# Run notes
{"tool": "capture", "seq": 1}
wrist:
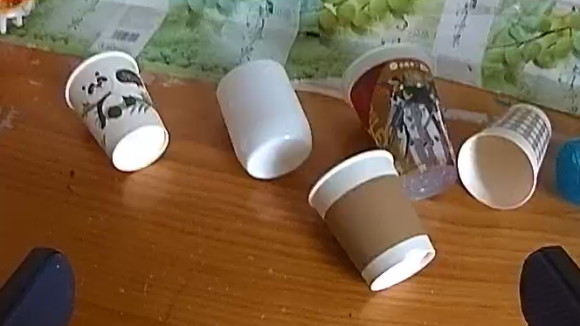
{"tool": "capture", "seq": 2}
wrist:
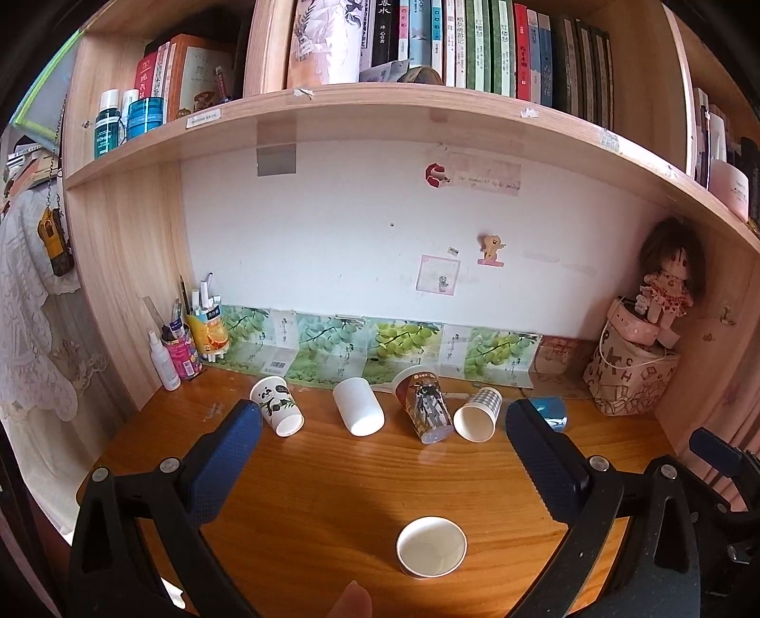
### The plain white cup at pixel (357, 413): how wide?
6.5 cm

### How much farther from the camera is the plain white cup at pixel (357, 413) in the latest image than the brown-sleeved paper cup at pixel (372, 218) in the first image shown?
7.4 cm

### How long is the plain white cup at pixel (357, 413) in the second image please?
10.2 cm

